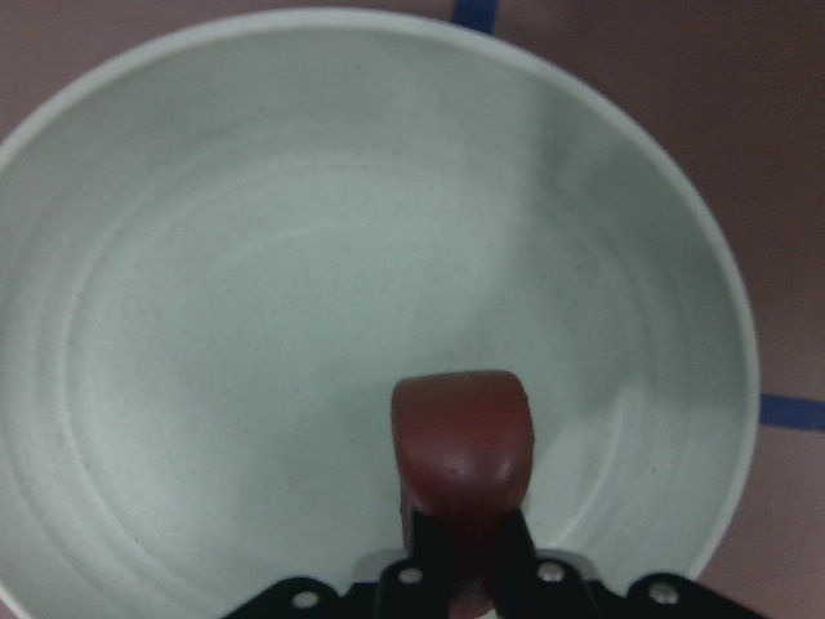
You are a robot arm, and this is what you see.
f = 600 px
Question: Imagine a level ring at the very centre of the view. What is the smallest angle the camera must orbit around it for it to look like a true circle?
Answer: around 20°

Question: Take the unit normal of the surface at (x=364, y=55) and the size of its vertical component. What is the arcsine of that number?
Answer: around 40°

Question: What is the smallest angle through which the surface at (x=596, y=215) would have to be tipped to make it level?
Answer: around 41°

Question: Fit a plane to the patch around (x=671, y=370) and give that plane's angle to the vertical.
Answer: around 49°

